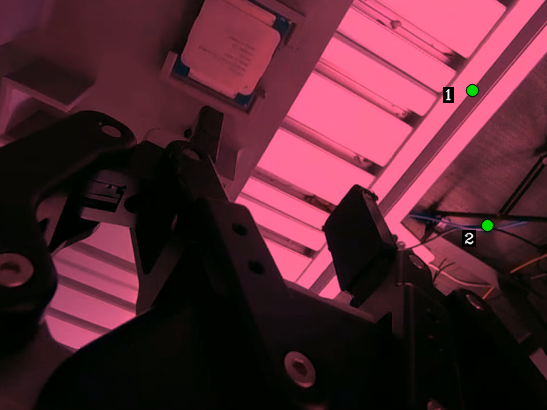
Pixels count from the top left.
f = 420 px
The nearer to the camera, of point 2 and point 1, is point 1.
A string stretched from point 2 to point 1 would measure 110.0 cm.
